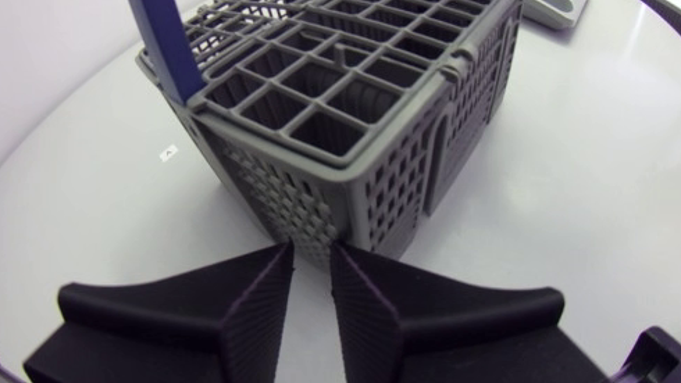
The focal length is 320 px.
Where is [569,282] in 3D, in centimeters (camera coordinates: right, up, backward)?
(14.3, -5.9, -15.2)

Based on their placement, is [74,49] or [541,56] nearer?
[541,56]

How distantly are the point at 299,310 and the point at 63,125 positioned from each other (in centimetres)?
46.4

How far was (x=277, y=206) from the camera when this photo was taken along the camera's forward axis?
12.9 cm

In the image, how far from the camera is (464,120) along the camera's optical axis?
0.147m

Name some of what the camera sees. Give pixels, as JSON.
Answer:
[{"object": "basket", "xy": [352, 120]}]

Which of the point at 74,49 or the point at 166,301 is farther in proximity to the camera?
the point at 74,49

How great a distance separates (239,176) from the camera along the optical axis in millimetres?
128

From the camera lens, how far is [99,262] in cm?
20.0

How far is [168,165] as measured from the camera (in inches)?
9.83

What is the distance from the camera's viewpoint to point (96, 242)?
21.2 cm

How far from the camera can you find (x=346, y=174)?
72mm

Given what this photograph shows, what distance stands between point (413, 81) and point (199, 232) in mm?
181

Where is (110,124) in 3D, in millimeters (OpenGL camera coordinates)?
(-284, 79, -308)

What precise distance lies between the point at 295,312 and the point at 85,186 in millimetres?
265

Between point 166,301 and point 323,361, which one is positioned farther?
point 323,361

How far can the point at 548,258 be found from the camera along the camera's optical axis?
6.46 inches

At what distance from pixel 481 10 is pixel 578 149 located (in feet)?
0.561
